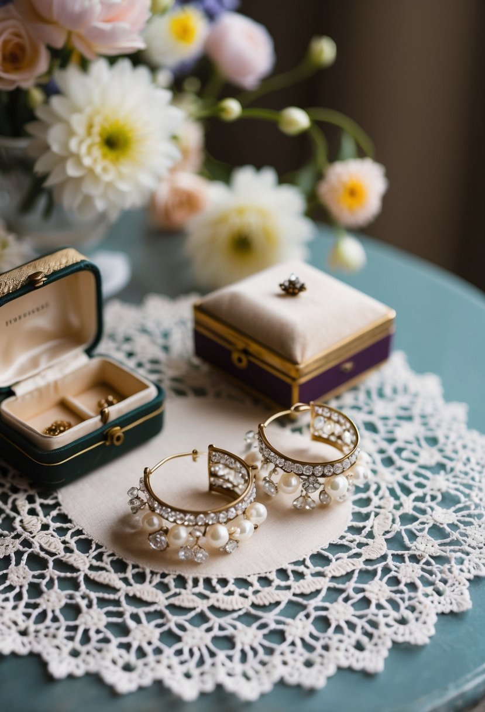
### The pearl embellished earring @ <202, 521> closer than 1000 mm to the lens? Reply YES or NO.
YES

### What's the depth to the cream cushion on box @ <296, 312>?
556 mm

### From where the camera sits, does the spot at pixel <30, 220> lie nearer than the gold edged jewelry box @ <292, 333>? Reply YES or NO.
NO

### Estimate how far from the lens the spot at pixel <351, 214> is.
633 mm

### From the camera, how far is the spot at pixel <331, 507>?
510 mm

